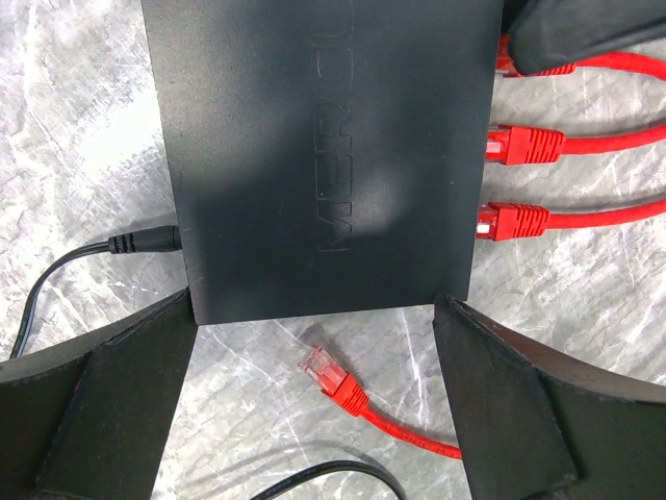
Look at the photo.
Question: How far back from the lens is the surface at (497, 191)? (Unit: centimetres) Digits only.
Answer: 16.5

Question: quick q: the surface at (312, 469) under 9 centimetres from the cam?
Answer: no

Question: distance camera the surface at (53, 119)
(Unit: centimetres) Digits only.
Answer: 13.2

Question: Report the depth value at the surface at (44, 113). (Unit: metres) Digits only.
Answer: 0.131

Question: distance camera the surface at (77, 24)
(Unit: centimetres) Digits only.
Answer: 12.3

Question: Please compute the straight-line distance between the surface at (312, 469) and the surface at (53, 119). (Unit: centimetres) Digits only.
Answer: 17.9

